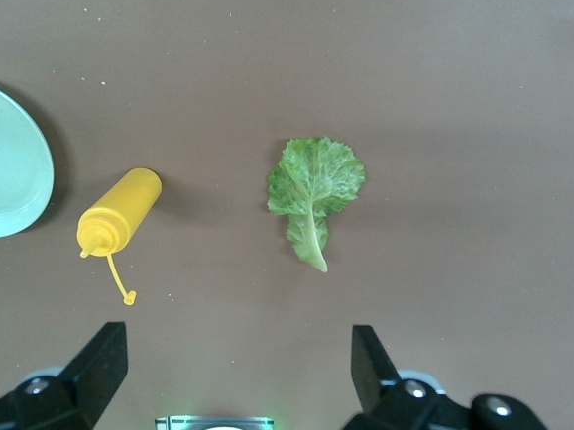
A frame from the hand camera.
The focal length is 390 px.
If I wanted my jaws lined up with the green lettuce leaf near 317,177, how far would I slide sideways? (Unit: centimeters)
7.4cm right
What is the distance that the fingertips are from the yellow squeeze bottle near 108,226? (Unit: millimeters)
217mm
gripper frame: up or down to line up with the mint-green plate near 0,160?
up
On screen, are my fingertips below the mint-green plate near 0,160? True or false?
true
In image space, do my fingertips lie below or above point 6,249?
below
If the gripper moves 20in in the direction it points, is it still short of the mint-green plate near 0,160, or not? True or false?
false
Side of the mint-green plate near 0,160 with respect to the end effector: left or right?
left
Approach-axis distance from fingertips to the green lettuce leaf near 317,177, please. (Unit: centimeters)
31.1cm
